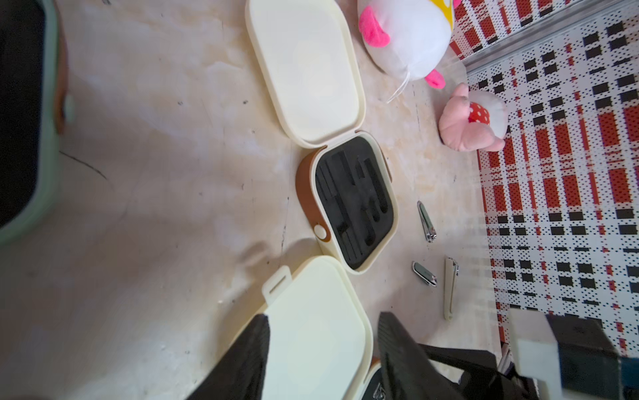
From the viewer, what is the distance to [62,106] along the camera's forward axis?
0.086 metres

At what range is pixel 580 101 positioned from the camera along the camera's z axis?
0.499 metres

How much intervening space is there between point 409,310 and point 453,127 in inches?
11.14

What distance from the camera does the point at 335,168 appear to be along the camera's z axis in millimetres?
188

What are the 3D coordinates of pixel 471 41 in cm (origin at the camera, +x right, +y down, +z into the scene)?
(38.5, -37.6, 57.5)

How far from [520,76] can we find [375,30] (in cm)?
60.3

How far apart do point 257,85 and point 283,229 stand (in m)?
0.097

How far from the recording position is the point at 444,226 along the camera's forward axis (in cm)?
37.1

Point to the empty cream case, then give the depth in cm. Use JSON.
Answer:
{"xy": [352, 204], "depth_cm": 19.8}

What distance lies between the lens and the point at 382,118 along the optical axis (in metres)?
0.273

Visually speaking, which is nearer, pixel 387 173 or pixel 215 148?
pixel 215 148

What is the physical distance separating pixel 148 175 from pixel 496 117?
0.515 metres

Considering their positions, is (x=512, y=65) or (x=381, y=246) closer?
(x=381, y=246)

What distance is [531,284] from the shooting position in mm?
555

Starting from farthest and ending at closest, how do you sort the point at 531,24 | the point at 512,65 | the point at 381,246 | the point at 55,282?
the point at 512,65 > the point at 531,24 > the point at 381,246 > the point at 55,282

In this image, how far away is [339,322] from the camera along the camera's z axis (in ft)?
0.583

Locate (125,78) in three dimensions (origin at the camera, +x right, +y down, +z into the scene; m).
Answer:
(-0.096, -0.055, 0.110)

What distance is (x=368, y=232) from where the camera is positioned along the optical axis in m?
0.209
